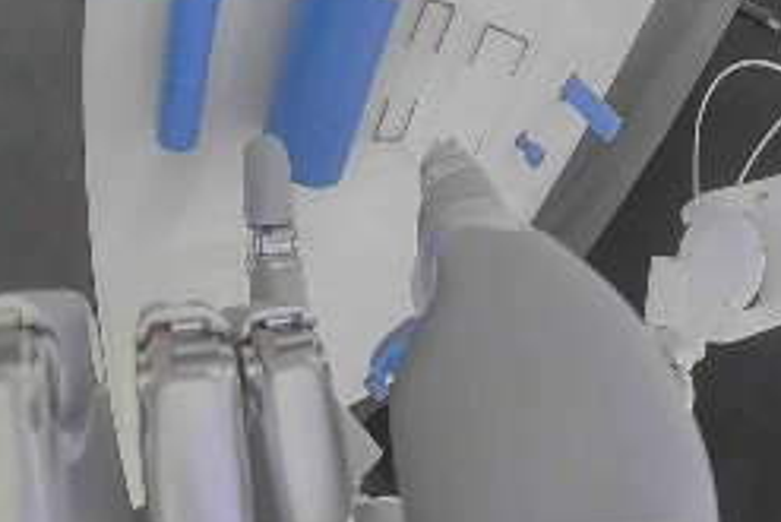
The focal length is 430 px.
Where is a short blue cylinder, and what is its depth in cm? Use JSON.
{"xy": [343, 11], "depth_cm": 11.7}
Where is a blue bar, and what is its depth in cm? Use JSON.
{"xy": [577, 90], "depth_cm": 27.0}
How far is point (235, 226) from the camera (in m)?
0.18
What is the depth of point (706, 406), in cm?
71.6
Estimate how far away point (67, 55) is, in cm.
10.3
